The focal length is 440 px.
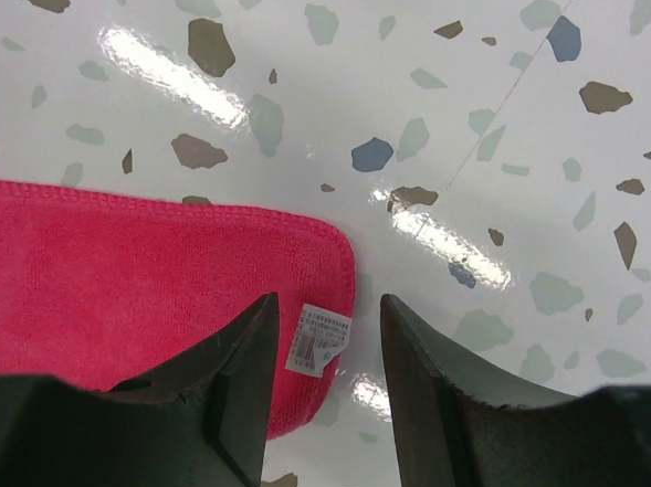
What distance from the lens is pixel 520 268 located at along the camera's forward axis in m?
0.17

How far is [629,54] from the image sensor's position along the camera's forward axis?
157mm

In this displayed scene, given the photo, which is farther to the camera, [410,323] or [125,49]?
[125,49]

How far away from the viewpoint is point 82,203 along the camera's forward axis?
0.548ft

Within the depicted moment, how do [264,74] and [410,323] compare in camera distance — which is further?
[264,74]

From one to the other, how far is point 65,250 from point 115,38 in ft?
0.27

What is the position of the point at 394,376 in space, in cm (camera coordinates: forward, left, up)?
(12.3, -2.0, -3.8)

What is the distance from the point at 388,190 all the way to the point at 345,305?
4.7cm

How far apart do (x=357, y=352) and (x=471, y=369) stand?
96mm

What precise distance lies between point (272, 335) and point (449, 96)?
0.11 metres

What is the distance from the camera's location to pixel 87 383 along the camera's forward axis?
6.95 inches

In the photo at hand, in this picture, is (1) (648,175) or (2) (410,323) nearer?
(2) (410,323)

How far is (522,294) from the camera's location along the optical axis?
0.17m

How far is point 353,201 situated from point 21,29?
0.14m

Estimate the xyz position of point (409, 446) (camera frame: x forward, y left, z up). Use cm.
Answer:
(9.8, -1.9, -4.7)

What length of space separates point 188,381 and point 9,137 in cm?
14.6

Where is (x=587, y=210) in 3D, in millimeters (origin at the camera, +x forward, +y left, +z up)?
(166, -102, 13)

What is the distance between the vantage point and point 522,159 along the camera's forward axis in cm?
16.4

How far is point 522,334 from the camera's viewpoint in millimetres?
174

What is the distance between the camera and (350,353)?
0.18 metres

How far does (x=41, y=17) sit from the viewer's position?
6.24 inches
